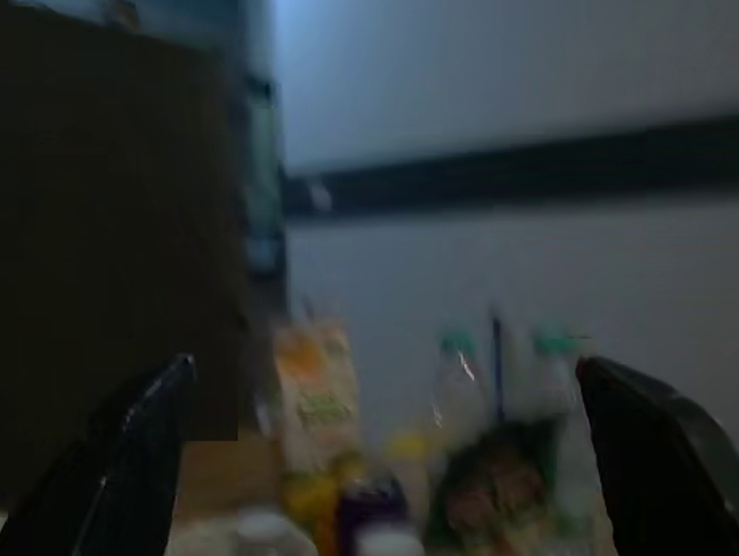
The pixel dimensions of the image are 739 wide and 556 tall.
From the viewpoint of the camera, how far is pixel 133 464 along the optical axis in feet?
0.26

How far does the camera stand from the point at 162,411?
90 mm

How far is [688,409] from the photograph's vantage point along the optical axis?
0.08 m

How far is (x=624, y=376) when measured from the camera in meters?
0.09

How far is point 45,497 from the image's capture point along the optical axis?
69 mm

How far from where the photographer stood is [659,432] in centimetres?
8.0

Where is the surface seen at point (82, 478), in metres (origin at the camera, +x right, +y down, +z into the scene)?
(-0.032, 0.022, 0.071)

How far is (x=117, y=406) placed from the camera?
0.08 m

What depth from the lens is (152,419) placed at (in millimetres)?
86

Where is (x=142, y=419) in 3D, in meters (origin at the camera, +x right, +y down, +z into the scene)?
(-0.030, 0.018, 0.083)

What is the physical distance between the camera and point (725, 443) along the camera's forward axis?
7.7 cm
